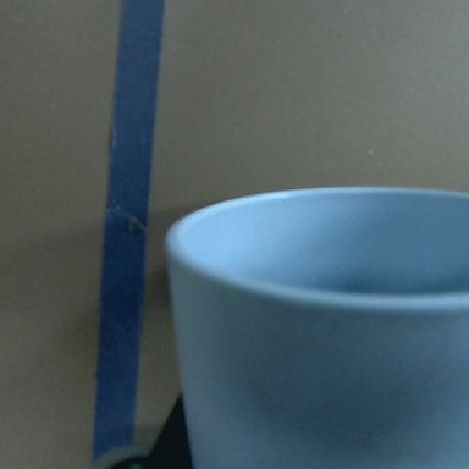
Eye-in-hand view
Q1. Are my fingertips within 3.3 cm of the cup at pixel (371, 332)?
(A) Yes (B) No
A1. B

